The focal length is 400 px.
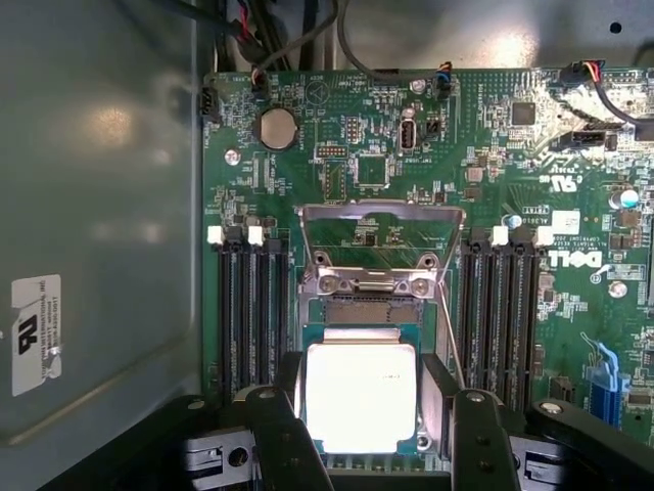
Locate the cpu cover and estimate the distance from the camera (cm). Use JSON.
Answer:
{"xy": [379, 239], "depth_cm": 20.5}

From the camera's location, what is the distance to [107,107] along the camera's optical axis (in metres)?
0.137

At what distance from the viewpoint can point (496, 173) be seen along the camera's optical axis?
19.7cm

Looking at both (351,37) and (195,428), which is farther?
(351,37)

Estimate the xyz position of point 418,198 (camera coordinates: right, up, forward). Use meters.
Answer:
(0.046, 0.026, 0.202)

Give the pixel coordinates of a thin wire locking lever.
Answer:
(451,339)

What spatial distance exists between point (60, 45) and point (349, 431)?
0.149 m

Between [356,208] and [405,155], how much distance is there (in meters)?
0.071

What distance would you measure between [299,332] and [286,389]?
0.312 ft

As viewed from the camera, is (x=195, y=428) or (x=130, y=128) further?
(x=130, y=128)

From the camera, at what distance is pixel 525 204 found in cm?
19.8

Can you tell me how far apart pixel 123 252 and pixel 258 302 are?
7.6 cm

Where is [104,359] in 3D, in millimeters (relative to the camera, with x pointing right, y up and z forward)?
(-77, -38, 138)

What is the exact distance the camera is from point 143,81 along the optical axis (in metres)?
0.159

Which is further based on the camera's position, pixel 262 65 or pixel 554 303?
pixel 554 303

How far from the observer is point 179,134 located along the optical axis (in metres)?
0.191

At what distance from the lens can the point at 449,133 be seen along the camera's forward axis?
0.199 meters

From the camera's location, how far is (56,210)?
0.114 meters

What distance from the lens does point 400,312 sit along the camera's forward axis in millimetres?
200
